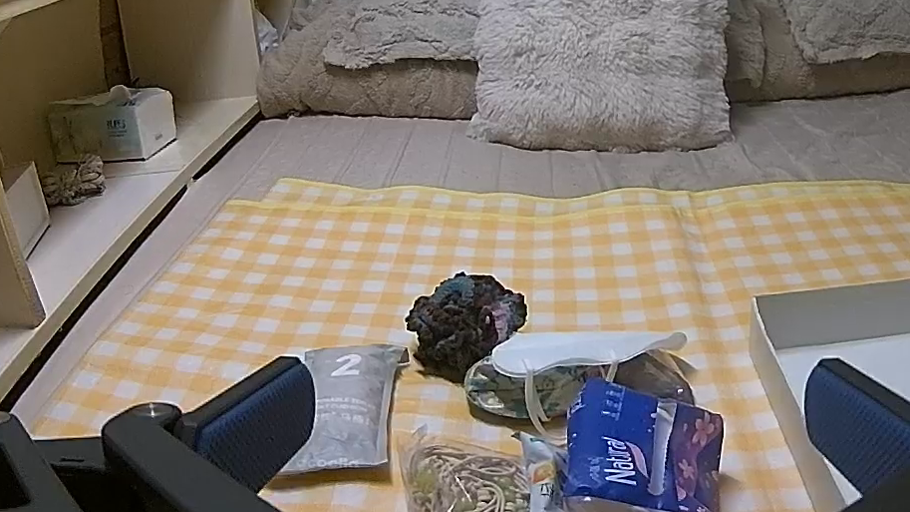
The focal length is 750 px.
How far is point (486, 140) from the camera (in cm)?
105.8
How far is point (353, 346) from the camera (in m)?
0.539
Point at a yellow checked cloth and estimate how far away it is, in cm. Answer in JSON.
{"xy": [309, 265], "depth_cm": 69.6}
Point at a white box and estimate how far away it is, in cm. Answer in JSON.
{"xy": [121, 122], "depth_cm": 85.7}
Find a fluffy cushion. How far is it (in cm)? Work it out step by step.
Position in the image: (602, 0)
Edges: (478, 23), (725, 25)
Size in pixels = sqrt((725 - 478)**2 + (25 - 23)**2) = 247 px
True size ~ 35.0 cm
Distance = focal length * true size / size in pixels = 750 * 35.0 / 247 = 106.3 cm
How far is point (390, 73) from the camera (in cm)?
110.5
